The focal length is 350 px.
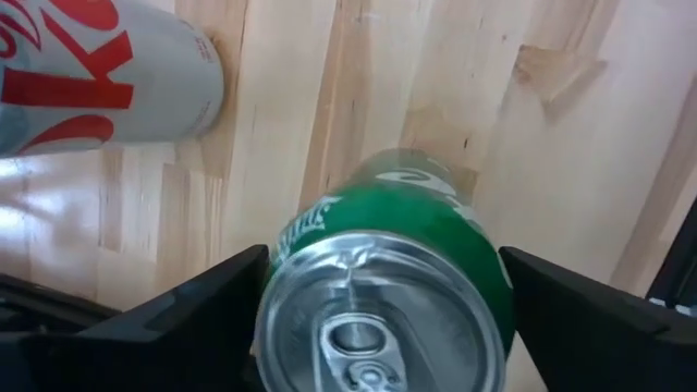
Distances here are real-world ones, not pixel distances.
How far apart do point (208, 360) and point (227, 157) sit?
0.148 metres

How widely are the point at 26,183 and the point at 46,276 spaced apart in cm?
6.7

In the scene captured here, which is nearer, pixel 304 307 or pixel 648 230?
pixel 304 307

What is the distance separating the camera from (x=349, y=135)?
187 millimetres

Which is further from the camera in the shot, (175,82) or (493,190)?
(493,190)

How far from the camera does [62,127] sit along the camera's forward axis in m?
0.109

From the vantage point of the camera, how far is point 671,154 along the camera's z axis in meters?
0.163

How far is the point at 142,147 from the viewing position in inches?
8.24

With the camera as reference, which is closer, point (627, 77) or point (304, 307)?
point (304, 307)

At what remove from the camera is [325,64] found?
0.180 metres

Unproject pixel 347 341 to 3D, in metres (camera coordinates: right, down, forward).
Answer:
(-0.001, 0.031, 0.078)

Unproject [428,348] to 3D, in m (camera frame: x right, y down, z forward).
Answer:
(0.017, 0.033, 0.077)

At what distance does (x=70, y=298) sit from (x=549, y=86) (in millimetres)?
324

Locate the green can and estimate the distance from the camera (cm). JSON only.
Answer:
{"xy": [383, 285], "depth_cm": 7.5}

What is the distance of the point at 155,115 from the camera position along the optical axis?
0.144 metres

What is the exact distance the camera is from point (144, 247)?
0.226 metres

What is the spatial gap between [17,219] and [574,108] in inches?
13.62

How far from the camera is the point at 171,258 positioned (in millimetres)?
225
